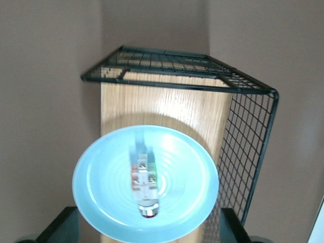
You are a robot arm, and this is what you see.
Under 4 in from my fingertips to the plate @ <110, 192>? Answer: no
